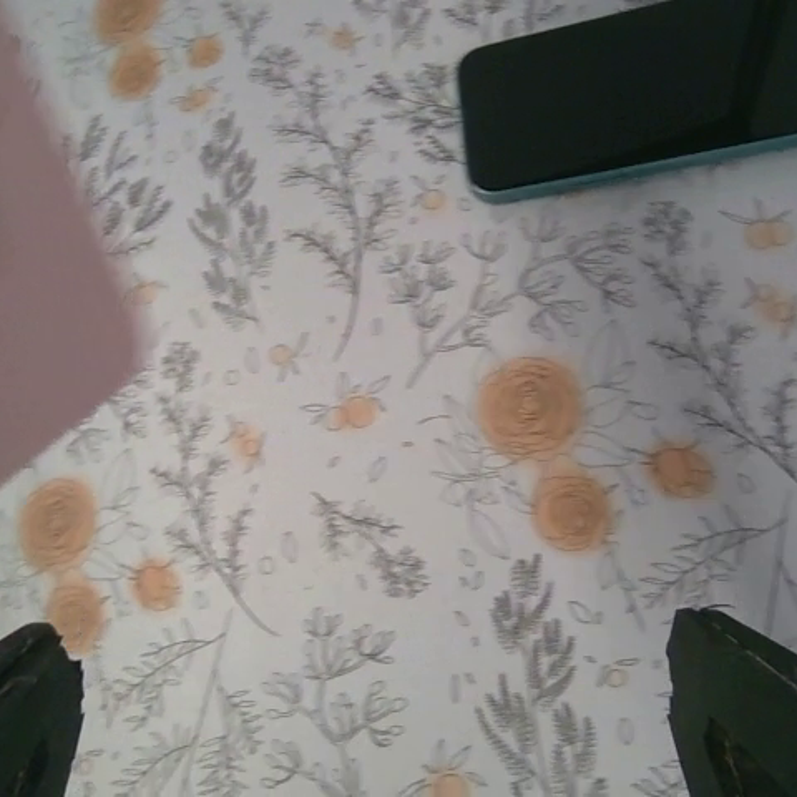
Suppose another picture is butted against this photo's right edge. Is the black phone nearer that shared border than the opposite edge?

Yes

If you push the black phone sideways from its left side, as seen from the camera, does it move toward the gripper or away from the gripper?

Away from the gripper

